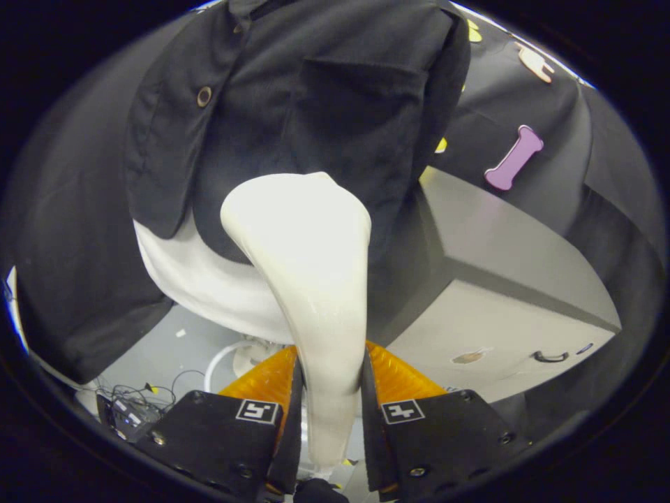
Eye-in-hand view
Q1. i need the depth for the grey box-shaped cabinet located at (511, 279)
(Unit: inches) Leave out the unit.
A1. 5.0

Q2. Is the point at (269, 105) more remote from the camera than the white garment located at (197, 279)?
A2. nope

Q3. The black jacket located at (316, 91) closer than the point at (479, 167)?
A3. yep

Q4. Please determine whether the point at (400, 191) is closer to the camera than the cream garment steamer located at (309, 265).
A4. nope

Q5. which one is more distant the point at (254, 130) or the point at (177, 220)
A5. point at (177, 220)

